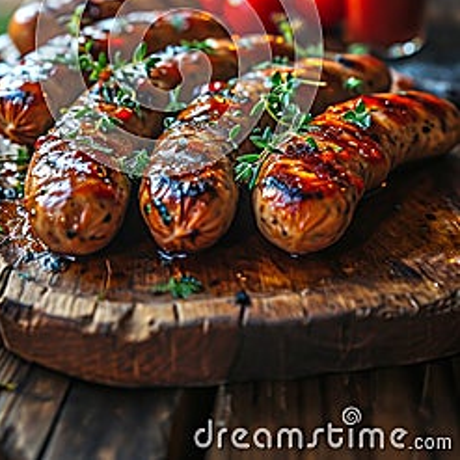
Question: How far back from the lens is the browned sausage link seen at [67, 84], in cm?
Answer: approx. 66.3 cm

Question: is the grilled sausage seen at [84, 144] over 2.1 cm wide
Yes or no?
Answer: yes

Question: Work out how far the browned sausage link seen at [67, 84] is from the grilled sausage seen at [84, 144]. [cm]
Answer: approx. 5.3 cm

